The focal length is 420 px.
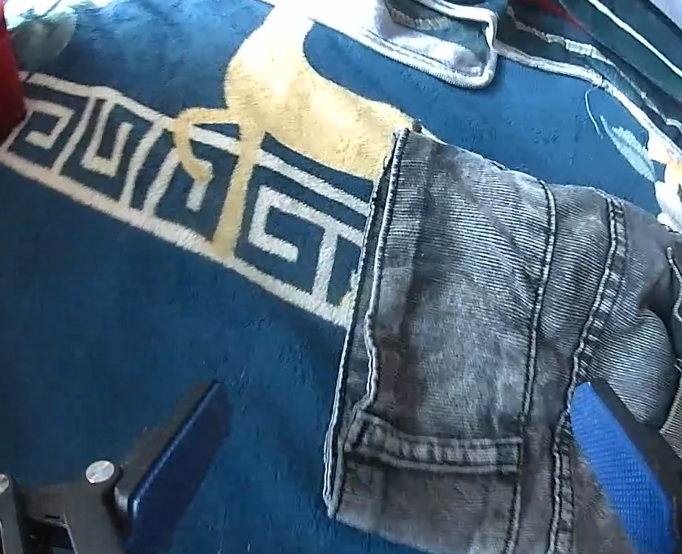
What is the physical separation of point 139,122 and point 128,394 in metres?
0.13

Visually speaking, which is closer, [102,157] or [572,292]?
[572,292]

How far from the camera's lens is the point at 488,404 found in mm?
137

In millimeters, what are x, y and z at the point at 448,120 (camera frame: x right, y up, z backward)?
(61, 91, -229)

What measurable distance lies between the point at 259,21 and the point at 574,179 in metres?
0.23

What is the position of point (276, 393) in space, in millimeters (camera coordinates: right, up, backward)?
(-25, -45, -158)

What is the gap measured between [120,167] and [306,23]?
143 millimetres

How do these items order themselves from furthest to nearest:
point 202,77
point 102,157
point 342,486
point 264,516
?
1. point 202,77
2. point 102,157
3. point 264,516
4. point 342,486

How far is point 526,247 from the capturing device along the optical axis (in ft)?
0.48

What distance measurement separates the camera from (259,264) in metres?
0.17

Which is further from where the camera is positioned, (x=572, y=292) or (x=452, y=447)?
(x=572, y=292)

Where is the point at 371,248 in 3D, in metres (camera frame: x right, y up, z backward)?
(0.011, 0.010, -0.150)

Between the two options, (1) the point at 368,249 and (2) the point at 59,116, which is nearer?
(1) the point at 368,249

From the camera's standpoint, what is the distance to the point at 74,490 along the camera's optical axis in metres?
0.06

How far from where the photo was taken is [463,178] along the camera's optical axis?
0.15 m

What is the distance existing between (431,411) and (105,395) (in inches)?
4.80

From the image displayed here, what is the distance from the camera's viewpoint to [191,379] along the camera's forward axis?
15.2cm

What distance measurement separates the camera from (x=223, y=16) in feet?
0.73

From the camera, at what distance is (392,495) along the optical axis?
11.9 centimetres

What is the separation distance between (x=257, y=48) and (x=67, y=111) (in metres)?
0.11

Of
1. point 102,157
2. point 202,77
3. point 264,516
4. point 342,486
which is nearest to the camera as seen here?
point 342,486

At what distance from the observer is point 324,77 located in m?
0.22

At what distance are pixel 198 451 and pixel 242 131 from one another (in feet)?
0.50
